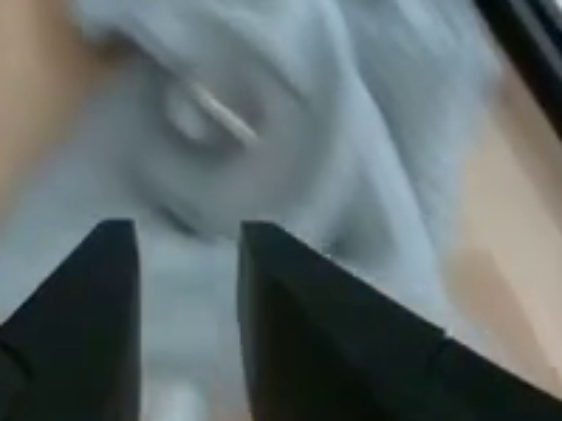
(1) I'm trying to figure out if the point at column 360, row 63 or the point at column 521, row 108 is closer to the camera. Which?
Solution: the point at column 360, row 63
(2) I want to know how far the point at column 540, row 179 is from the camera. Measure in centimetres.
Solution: 38.1 centimeters
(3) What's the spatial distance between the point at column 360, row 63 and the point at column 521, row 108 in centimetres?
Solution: 9.1 centimeters
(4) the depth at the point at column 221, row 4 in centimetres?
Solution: 31.1 centimeters
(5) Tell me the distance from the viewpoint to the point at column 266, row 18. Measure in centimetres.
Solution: 31.1 centimeters
